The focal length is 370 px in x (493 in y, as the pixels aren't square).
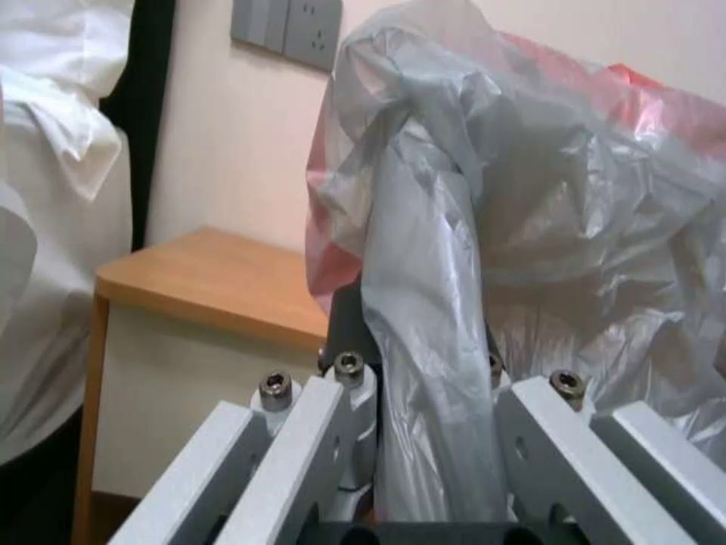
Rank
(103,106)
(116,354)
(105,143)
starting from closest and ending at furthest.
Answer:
(116,354) < (105,143) < (103,106)

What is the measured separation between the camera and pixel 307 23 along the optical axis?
609 millimetres

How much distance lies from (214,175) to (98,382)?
359 mm

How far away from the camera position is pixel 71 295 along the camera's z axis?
37.9 centimetres

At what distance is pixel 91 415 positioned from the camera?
0.34 metres

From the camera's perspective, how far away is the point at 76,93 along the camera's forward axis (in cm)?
41.2

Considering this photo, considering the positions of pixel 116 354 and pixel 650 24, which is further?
pixel 650 24

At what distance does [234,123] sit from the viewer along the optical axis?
2.038 ft

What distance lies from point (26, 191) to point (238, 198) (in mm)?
323

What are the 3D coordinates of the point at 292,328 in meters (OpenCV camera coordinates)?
(-0.062, 0.036, 0.319)

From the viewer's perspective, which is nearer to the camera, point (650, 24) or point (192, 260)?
point (192, 260)

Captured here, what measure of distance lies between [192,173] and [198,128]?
2.27 inches

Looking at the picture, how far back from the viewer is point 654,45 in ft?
2.15

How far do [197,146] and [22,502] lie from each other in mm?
420

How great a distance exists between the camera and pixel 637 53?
65.5 centimetres

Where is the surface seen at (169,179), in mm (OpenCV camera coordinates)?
(-330, -118, 622)

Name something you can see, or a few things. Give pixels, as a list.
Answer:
- bag (529, 189)

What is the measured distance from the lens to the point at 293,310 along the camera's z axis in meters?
0.36
